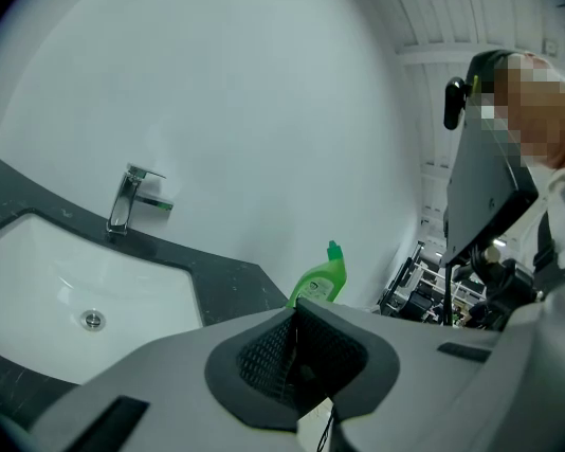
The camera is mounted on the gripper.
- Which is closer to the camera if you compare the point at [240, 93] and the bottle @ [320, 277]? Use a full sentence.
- Comparing the point at [240, 93] and the bottle @ [320, 277], the smaller distance from the camera belongs to the bottle @ [320, 277].
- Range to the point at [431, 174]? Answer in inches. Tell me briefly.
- The scene depth at the point at [431, 174] is 70.6in.
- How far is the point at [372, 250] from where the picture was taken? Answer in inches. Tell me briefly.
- From the lens, the point at [372, 250] is about 57.8in away.
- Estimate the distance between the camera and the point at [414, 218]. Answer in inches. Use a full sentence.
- Seen from the camera, the point at [414, 218] lies at a depth of 96.5in.
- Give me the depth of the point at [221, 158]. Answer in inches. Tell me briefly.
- The camera is separated from the point at [221, 158] by 17.8in.
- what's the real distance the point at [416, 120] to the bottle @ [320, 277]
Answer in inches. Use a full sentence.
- Between the point at [416, 120] and the bottle @ [320, 277], the distance is 84.3in.
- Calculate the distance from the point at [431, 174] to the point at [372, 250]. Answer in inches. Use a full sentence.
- A straight line from the point at [431, 174] to the point at [372, 250] would be 68.1in long.
